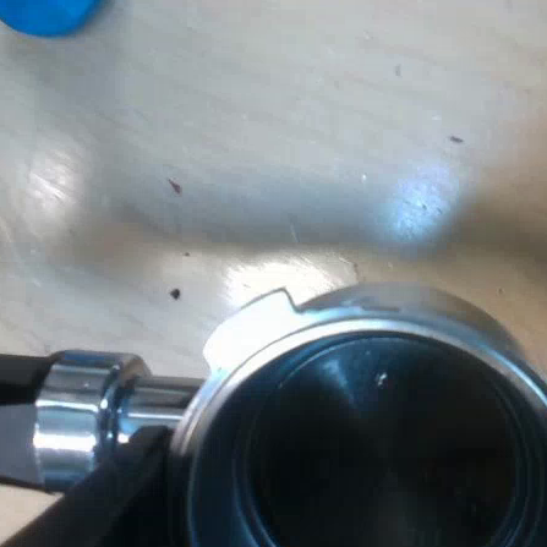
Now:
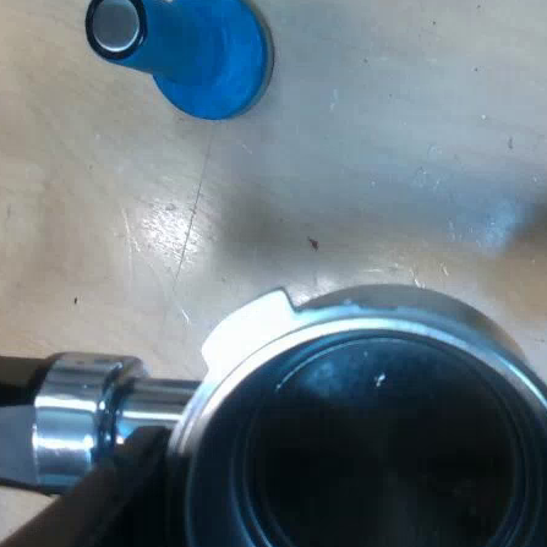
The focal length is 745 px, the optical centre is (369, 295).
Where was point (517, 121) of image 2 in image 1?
[406, 43]
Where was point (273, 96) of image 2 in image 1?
[121, 9]
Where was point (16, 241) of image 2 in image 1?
out of view
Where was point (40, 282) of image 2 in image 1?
out of view
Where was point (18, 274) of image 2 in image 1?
out of view
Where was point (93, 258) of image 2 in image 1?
out of view
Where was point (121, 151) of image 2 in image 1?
out of view
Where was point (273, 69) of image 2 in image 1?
out of view
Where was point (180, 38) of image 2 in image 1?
out of view
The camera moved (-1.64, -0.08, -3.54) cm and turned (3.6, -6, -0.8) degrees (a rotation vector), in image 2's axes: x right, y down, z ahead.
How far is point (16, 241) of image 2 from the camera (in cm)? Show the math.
Match in image 1: out of view, so can't triangulate
Depth by eye ≈ 35.4 cm
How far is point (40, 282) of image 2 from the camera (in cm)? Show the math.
Match in image 1: out of view, so can't triangulate
Depth by eye ≈ 35.3 cm
